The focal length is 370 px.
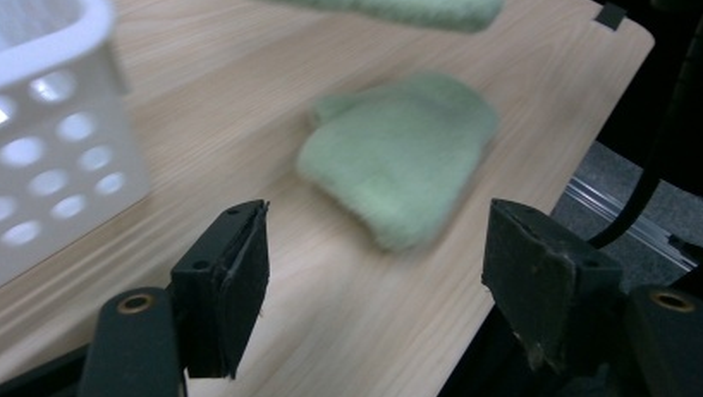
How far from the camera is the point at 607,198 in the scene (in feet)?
3.52

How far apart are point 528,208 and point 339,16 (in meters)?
0.23

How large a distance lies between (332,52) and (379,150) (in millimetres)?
107

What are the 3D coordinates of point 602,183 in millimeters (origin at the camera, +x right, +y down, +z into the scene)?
(744, -46, 1103)

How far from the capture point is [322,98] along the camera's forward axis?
0.20 m

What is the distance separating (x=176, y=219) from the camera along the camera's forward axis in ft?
0.52

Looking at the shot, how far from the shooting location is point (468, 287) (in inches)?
6.49

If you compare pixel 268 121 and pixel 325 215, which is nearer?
pixel 325 215

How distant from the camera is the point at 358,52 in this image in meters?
0.25

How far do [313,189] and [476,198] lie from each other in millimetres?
85

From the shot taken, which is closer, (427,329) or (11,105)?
(11,105)

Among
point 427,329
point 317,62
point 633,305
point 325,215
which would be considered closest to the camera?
point 633,305

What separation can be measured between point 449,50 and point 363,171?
0.510 ft

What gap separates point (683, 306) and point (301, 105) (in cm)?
18.3

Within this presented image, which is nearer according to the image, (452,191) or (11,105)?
(11,105)

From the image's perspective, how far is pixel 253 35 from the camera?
0.775ft

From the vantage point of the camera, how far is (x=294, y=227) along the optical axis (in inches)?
6.51

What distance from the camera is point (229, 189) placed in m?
0.17

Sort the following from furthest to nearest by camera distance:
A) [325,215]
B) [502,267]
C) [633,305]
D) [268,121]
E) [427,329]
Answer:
[268,121] → [325,215] → [427,329] → [502,267] → [633,305]

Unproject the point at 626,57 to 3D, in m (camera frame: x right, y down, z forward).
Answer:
(0.222, -0.114, 0.301)

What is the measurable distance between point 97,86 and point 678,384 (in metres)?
0.14

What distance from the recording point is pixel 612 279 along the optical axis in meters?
0.07

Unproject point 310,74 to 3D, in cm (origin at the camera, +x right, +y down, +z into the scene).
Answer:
(-2.5, -7.5, 22.5)
